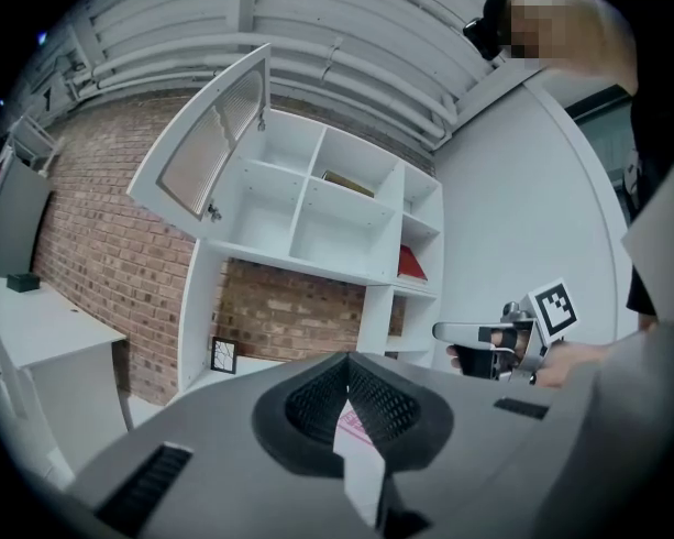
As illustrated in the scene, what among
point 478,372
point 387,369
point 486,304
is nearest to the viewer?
point 387,369

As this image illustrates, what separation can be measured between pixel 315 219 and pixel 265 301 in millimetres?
466

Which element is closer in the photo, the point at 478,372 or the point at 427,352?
the point at 478,372

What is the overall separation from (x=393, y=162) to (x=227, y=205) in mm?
794

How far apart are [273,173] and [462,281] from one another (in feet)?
3.77

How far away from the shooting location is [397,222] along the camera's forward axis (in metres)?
0.67

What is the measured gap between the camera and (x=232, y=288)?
27.80 inches

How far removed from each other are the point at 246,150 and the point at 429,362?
3.887ft

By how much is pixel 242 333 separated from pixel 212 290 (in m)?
0.25

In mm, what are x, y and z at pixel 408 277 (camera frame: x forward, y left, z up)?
(693, -315, -36)

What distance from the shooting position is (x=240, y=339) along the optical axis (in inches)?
27.12

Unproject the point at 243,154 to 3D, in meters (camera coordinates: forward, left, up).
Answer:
(0.521, 0.361, 0.443)

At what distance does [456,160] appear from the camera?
1024mm

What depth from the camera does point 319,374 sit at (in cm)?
7.6

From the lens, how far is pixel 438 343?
0.88 metres

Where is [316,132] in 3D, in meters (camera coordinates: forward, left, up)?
(0.645, 0.101, 0.637)

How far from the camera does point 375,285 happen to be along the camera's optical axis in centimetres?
73.2

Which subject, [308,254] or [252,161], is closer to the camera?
[252,161]

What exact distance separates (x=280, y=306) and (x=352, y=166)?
0.83 meters

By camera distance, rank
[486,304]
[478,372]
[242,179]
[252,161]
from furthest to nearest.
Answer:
[486,304], [242,179], [252,161], [478,372]

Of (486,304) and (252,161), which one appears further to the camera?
(486,304)

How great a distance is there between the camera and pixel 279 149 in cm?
75.6

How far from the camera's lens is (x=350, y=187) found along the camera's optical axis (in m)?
0.62
